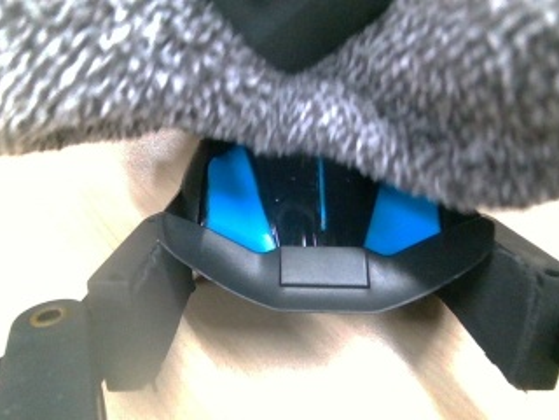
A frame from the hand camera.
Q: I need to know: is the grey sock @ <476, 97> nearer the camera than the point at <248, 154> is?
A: Yes.
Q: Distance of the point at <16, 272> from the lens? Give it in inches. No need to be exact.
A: 4 in.
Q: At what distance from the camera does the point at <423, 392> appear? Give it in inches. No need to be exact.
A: 4 in.
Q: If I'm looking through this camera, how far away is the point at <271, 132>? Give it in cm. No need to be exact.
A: 7 cm.
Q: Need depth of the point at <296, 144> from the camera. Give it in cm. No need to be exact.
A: 7 cm.
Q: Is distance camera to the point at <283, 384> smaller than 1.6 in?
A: No.
